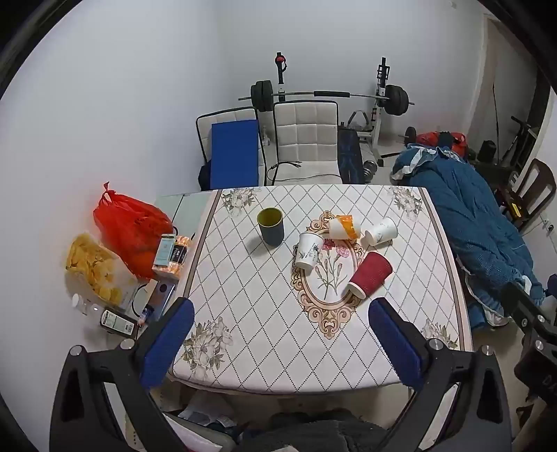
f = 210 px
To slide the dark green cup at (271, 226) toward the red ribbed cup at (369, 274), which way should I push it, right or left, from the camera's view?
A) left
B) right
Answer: B) right
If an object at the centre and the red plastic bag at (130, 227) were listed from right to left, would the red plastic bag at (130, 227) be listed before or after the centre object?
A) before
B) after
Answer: B) after
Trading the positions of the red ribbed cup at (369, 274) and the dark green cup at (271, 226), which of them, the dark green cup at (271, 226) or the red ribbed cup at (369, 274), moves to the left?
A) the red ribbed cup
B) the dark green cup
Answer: A) the red ribbed cup
